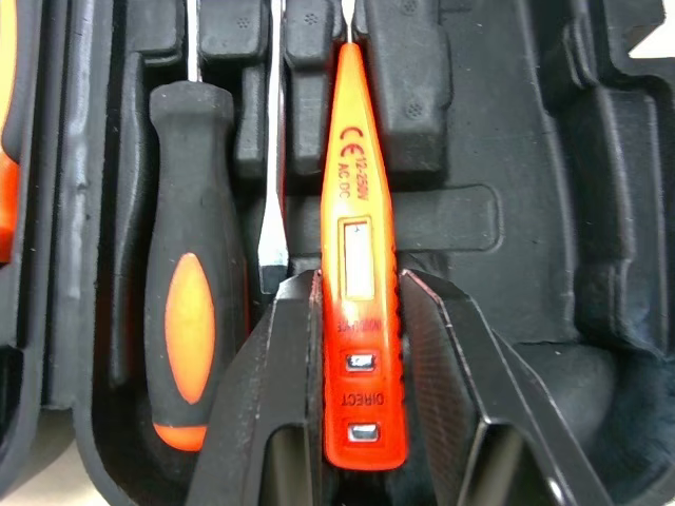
Input: Next: depth of the spot at pixel <493, 144> minus depth of the screwdriver handle at <190, 315>.
1: 4.9cm 2: 2.2cm 3: 3.3cm
Output: 3: 3.3cm
Input: What's the depth of the spot at pixel <148, 21> in this frame?
1: 7.3cm 2: 10.8cm
Output: 2: 10.8cm
Input: Depth estimate for the spot at pixel <133, 265>, please.
1: 10.4cm 2: 5.4cm
Output: 1: 10.4cm
Input: what is distance of the orange voltage tester at <359, 264> to the camera
1: 14.2cm 2: 9.7cm
Output: 2: 9.7cm
